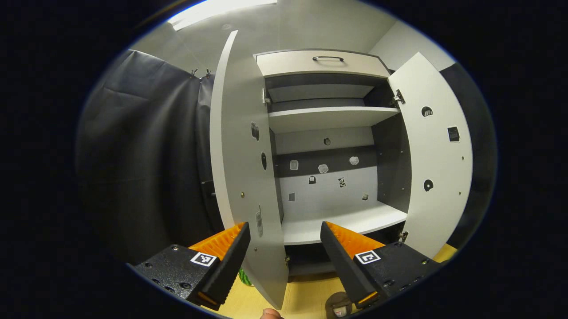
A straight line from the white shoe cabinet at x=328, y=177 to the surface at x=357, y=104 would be 45.0 centimetres long.
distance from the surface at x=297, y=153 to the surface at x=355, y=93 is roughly 44.7 centimetres
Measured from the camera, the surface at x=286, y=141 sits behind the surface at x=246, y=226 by 48.7 centimetres.
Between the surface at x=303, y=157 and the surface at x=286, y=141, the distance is 11.1 centimetres.
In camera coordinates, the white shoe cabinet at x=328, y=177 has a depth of 60.4 centimetres.
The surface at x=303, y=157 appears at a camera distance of 61.5 centimetres.
